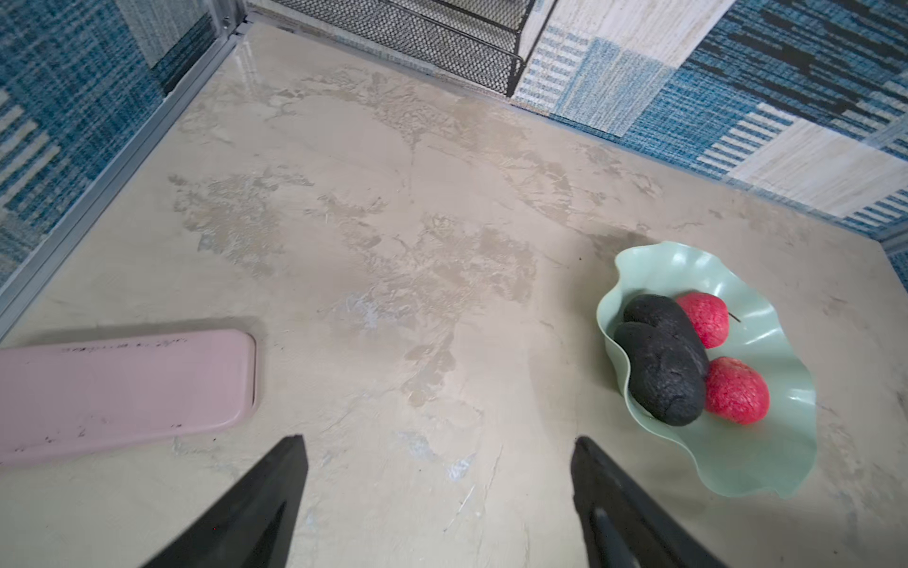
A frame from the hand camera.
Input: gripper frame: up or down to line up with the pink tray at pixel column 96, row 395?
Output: down
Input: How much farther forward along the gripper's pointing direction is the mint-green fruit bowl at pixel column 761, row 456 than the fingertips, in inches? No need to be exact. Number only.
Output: 5
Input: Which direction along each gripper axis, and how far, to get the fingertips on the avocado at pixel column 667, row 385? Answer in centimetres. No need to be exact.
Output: 20 to the right, 12 down, 14 forward
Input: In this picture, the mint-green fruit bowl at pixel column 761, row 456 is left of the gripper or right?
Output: right
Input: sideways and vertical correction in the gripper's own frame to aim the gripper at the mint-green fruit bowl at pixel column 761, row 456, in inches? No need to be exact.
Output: 12 to the right, 7 down
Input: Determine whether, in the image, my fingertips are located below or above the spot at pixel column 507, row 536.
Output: above
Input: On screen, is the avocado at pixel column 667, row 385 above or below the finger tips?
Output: above
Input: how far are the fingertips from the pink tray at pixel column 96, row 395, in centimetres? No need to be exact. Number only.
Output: 25
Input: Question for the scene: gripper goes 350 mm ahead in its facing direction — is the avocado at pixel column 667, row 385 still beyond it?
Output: nope
